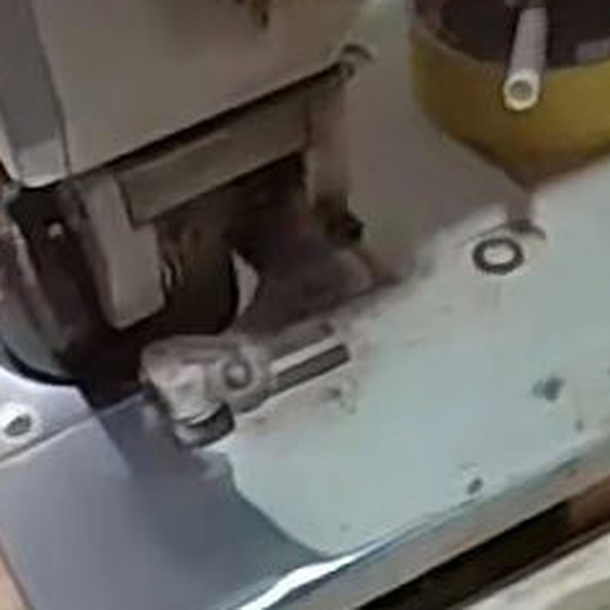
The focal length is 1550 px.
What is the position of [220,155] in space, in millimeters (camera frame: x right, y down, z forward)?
(-20, -36, 376)

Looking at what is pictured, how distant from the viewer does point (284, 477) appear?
388 mm

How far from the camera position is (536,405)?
392mm

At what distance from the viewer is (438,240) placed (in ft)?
1.439

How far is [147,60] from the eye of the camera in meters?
0.330

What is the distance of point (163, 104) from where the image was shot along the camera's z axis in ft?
1.122

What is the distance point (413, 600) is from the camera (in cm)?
39.9

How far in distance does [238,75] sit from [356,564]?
0.119 metres

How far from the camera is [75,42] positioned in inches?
12.53

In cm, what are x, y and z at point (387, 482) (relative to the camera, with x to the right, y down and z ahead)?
(2.0, 4.4, 38.2)

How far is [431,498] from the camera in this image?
378 mm

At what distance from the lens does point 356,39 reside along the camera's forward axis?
0.501 meters

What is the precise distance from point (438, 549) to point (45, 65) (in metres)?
0.153

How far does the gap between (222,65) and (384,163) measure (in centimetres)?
12.7

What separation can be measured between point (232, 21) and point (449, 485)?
4.94 inches

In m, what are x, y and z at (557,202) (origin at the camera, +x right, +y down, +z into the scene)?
(0.072, -0.029, 0.446)
